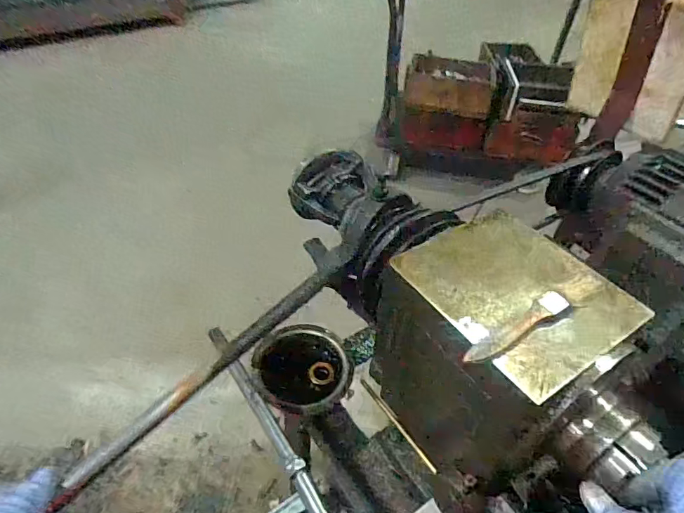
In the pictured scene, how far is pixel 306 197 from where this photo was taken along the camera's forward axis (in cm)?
58.5

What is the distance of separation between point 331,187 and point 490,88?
5.617 feet

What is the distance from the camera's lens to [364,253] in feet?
1.71

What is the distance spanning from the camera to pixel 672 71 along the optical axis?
0.75 metres

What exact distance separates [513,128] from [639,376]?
1.63m

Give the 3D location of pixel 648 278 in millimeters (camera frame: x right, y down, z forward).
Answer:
(355, 26, 544)

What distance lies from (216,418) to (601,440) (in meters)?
1.19

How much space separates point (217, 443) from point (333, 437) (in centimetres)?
86.3

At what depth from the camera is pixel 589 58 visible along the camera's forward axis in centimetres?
84.0

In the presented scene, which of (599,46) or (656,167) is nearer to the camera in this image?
(656,167)

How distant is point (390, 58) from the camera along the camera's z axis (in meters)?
2.07

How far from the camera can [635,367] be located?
0.57 meters

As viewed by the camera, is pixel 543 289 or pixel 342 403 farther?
pixel 342 403

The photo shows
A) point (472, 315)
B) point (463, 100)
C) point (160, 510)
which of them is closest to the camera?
point (472, 315)

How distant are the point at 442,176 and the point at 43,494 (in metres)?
2.08

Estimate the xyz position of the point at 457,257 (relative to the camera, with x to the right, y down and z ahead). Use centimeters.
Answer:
(10.8, 0.1, 44.0)

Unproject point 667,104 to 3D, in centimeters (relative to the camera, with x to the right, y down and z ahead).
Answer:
(54.3, -25.4, 78.4)

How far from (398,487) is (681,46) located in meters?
0.76

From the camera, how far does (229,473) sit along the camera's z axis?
4.150 feet

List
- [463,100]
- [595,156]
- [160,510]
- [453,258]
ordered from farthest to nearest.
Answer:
[463,100], [160,510], [595,156], [453,258]

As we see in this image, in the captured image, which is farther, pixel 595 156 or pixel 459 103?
pixel 459 103

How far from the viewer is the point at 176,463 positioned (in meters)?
1.29

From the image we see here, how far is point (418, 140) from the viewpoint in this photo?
7.335ft
